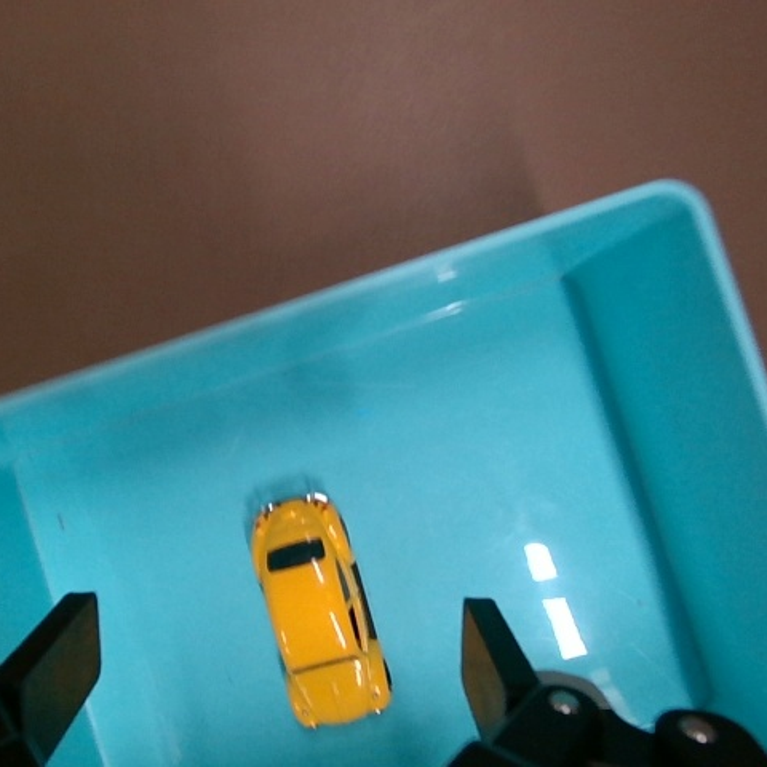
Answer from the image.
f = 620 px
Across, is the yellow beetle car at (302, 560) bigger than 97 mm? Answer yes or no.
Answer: No.
